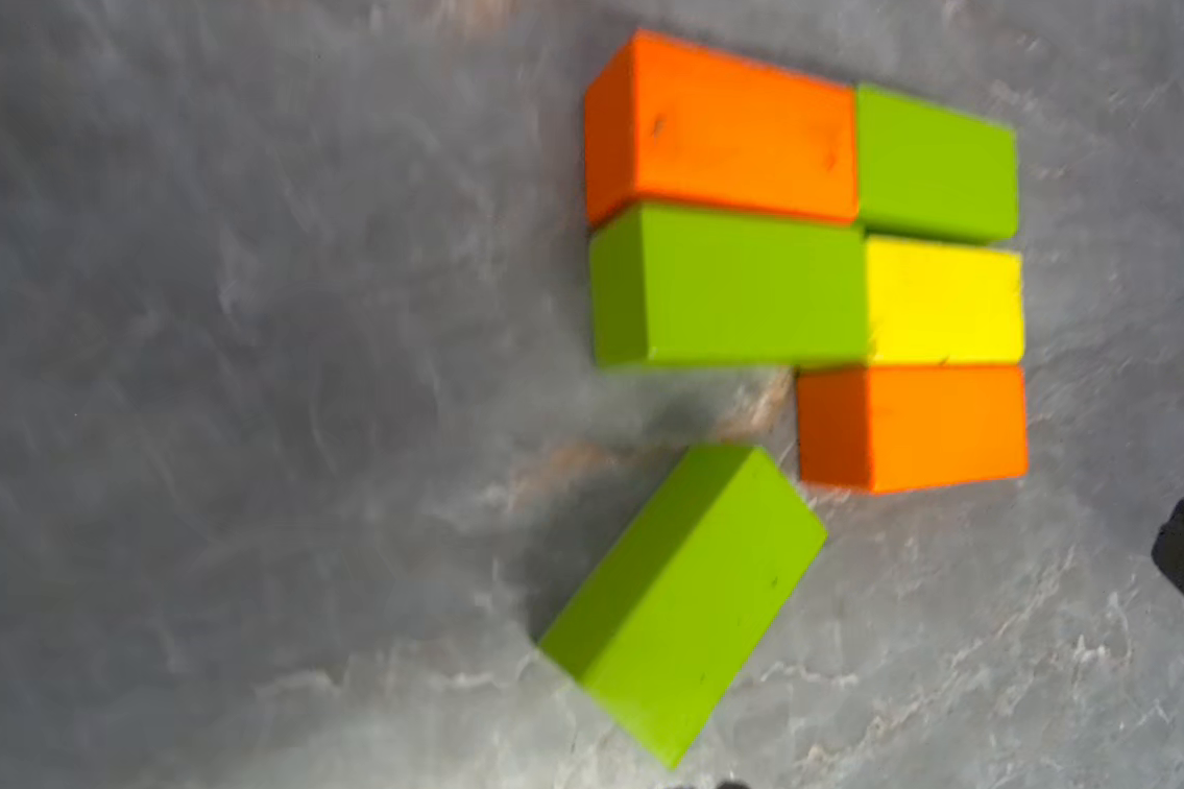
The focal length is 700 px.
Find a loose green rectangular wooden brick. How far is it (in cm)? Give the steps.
Location: (680, 603)
Edge pixels: (603, 707), (785, 477)
Apparent size = √((785 - 603)² + (707 - 477)²) = 293 px
Real size ≈ 5.9 cm
Distance = focal length · real size / apparent size = 700 · 5.9 / 293 = 14.1 cm
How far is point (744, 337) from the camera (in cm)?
15.3
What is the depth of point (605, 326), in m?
0.16
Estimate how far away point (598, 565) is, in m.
0.17
